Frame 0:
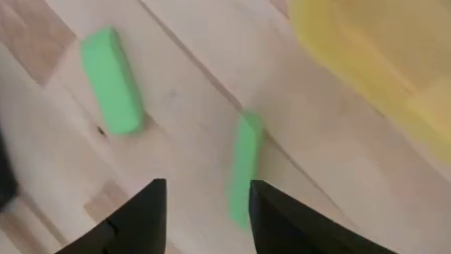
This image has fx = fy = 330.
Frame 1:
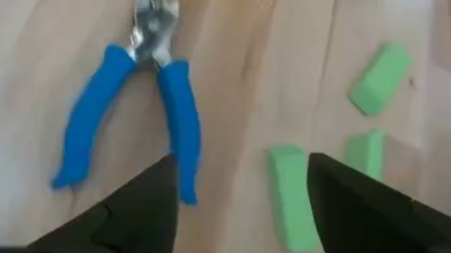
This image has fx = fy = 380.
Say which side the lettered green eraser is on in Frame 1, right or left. Right
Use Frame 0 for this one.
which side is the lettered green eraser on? Left
